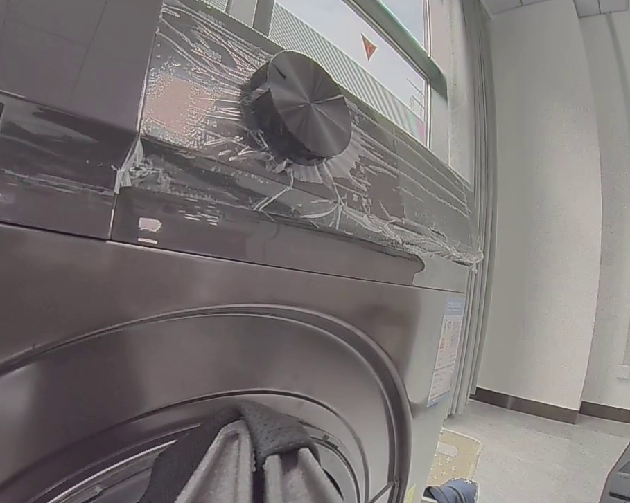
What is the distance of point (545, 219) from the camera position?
205.9 cm

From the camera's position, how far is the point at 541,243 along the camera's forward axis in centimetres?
206.2

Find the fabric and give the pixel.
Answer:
(269, 419)

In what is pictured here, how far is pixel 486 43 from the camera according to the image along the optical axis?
2.296 m

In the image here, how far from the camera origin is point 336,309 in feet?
0.711

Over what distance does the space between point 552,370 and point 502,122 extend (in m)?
1.596

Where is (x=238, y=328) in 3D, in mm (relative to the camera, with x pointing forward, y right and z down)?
(177, -38, 40)

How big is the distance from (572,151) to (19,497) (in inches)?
104.26

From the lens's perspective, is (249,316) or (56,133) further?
(249,316)

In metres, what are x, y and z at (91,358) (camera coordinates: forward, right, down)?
(0.123, -0.087, 0.044)

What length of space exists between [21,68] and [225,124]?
0.082m

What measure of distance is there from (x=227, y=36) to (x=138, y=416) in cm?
18.3

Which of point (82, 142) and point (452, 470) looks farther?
point (452, 470)

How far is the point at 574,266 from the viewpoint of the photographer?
6.322ft

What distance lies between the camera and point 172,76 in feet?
0.408

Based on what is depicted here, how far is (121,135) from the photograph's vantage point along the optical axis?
108 millimetres

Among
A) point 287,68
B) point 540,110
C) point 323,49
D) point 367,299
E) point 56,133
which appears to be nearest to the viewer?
point 56,133

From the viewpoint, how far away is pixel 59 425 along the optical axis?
11.4 centimetres
